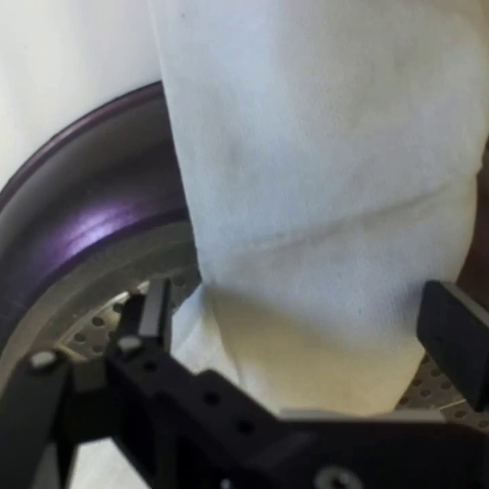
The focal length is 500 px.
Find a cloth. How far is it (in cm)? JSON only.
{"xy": [329, 92], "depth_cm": 15.4}
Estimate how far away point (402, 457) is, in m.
0.087
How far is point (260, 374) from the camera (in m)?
0.178
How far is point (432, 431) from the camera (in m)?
0.093
